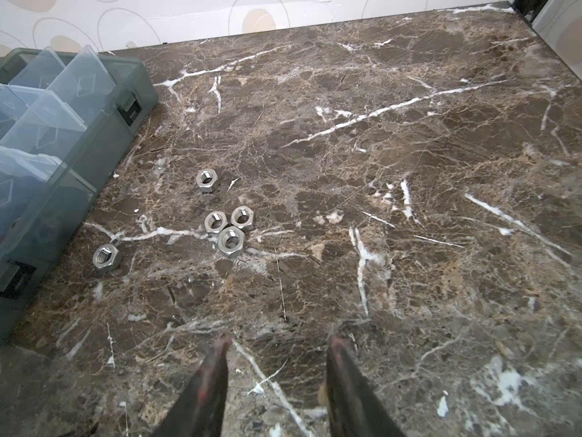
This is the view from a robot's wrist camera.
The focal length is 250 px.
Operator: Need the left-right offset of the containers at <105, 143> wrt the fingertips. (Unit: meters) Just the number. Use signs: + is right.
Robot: -0.182
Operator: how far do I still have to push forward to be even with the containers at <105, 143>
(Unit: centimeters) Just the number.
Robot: 19.8
